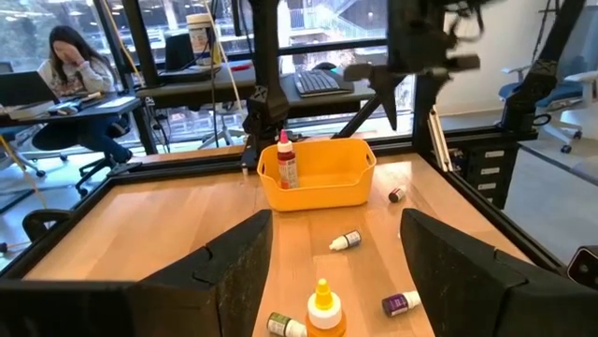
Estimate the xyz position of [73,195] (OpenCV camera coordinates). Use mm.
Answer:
(-1882, 195, 2465)

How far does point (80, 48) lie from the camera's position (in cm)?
226.7

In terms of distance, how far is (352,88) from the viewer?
1019mm

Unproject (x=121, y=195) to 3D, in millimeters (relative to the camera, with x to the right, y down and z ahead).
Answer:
(-388, 51, 644)

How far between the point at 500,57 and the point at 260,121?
10.315 ft

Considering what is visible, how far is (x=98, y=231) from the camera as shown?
52.8cm

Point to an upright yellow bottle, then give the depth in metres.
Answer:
[325, 307], 0.238 metres

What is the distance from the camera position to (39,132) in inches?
82.35

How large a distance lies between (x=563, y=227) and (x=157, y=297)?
2.130m

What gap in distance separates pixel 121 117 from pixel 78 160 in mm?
1256

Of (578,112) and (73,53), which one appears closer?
(73,53)

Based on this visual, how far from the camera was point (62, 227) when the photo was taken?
52.5 cm

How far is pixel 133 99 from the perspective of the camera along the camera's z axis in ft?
6.310

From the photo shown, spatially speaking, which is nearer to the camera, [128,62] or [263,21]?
[263,21]

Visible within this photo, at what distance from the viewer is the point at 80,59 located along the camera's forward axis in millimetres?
2243

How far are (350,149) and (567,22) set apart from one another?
482mm

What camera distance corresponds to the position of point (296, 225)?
0.501m

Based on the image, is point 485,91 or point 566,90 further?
point 485,91
